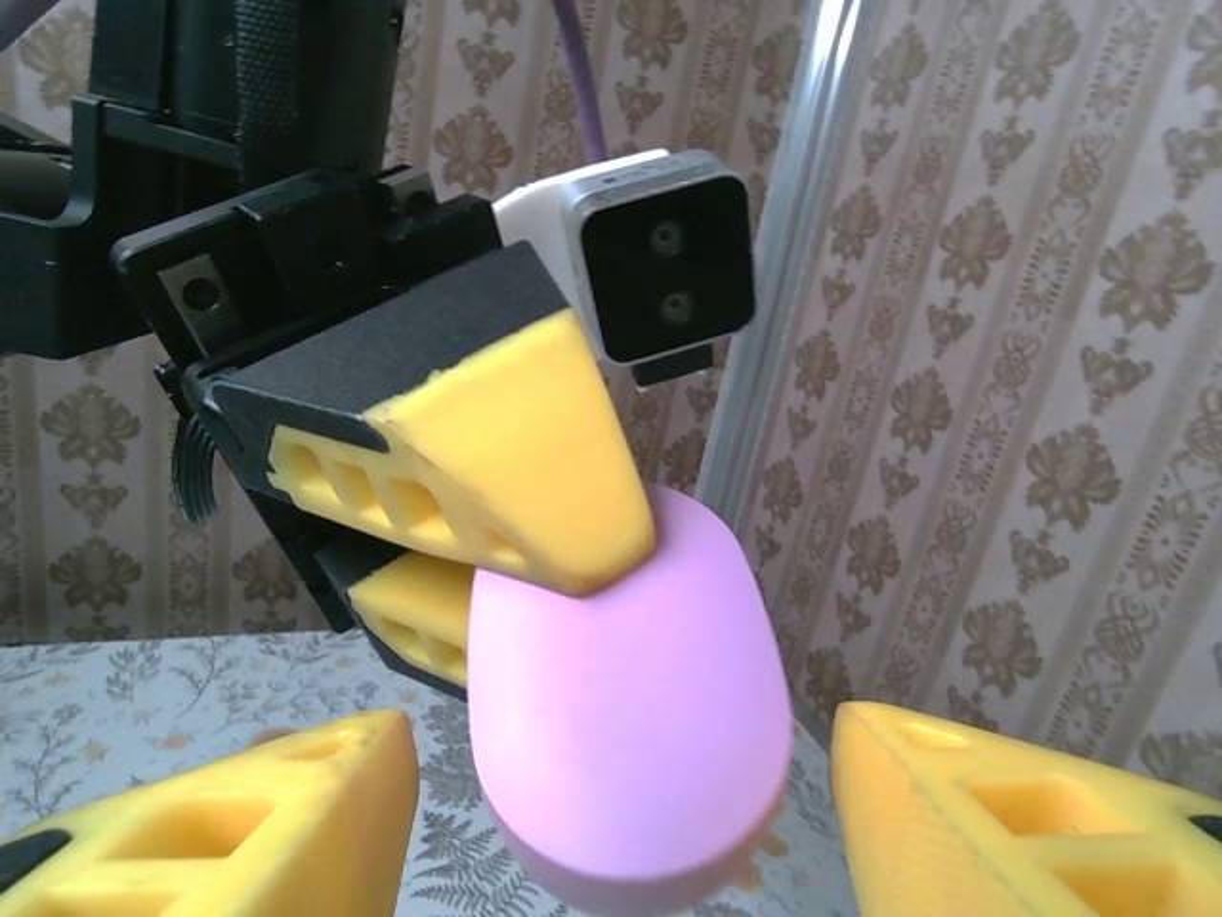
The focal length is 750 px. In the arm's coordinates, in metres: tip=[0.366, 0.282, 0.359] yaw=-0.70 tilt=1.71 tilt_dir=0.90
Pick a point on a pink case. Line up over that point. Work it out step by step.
Pink case: pixel (634, 717)
Going straight down, the gripper lands at: (626, 742)
Offset right in the image ≈ -0.001 m
Offset up in the image ≈ -0.005 m (measured in the arm's xy plane; from this camera angle, the point appears above the landing spot)
Image right, in the arm's axes = (cos(yaw), sin(yaw)) = (cos(-0.70), sin(-0.70)) = (0.765, -0.644)
Image up, in the arm's axes = (-sin(yaw), cos(yaw)) = (0.644, 0.765)
Move = offset right × image right + offset up × image up = -0.001 × (0.765, -0.644) + (-0.005) × (0.644, 0.765) = (-0.004, -0.003) m
Goal = tip + move = (0.366, 0.282) + (-0.004, -0.003) = (0.362, 0.279) m
Length of the move = √((-0.004)² + (-0.003)²) = 0.005 m
Lined up to begin with (within 0.02 m)? 0.005 < 0.02, so yes
